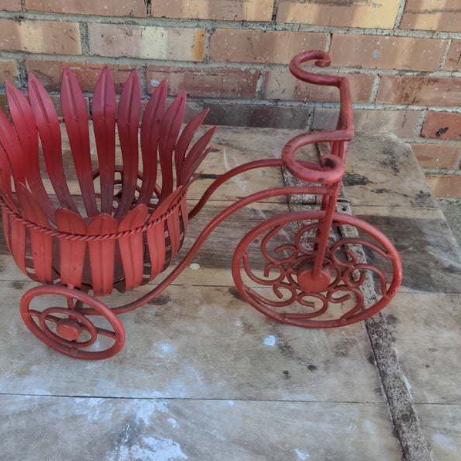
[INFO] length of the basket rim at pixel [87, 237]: 19.3 cm
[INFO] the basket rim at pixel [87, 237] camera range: 85.6 cm
